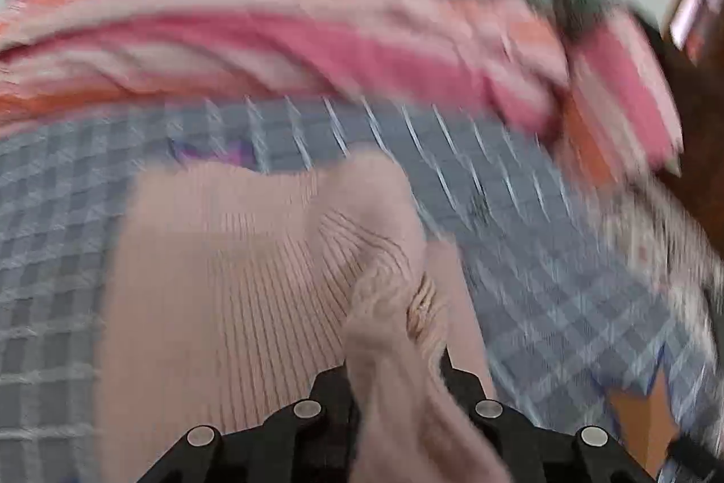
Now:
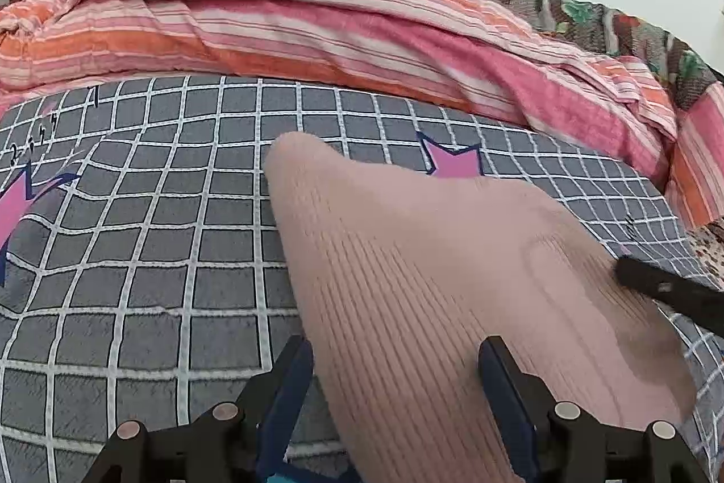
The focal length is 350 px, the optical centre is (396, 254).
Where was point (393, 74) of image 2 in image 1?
[171, 75]
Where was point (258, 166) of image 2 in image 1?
[31, 223]
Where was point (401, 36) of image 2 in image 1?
[170, 32]
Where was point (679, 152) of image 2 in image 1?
[571, 99]
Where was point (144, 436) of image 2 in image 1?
on the gripper
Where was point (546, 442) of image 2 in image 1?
on the gripper
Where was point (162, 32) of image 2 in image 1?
out of view
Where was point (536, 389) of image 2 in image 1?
on the gripper
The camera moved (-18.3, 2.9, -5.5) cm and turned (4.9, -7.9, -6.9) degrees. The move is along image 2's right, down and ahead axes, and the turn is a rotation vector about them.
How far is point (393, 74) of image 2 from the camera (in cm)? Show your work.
In image 1: (171, 75)
Lens distortion: too large to triangulate
Depth by eye ≈ 40.8 cm
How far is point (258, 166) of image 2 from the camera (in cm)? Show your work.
In image 1: (31, 223)
Lens distortion: too large to triangulate
Depth by eye ≈ 28.9 cm
